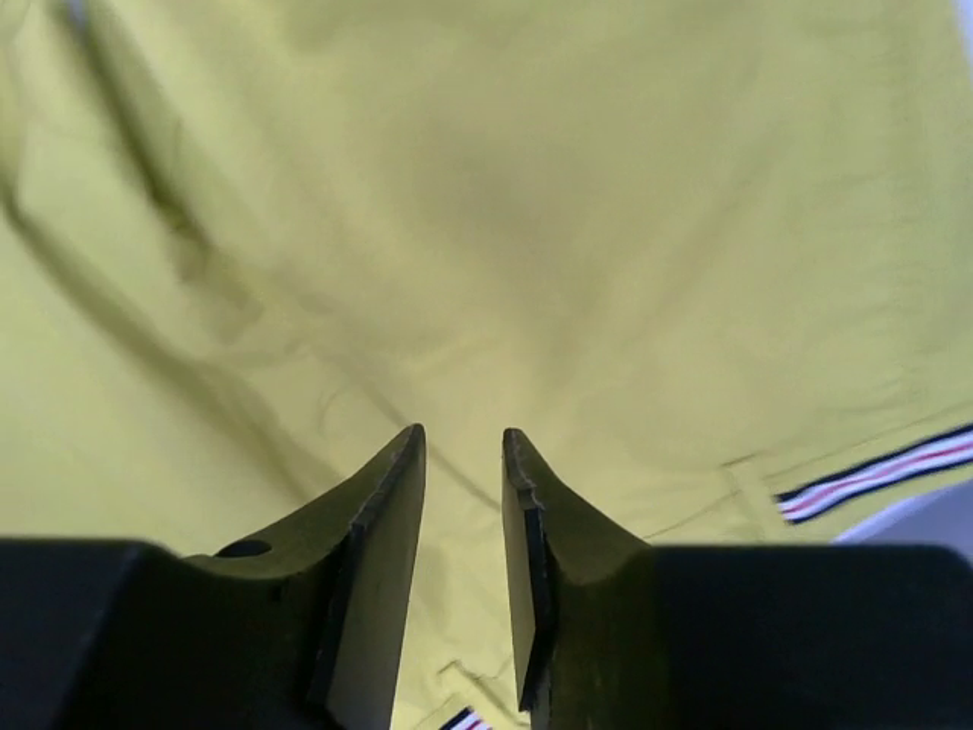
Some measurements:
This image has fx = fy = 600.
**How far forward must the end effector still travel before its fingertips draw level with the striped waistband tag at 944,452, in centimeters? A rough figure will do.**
7

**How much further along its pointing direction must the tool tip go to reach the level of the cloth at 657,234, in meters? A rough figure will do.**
0.11

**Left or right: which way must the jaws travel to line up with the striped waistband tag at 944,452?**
right

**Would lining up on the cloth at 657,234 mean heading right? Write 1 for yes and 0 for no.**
1

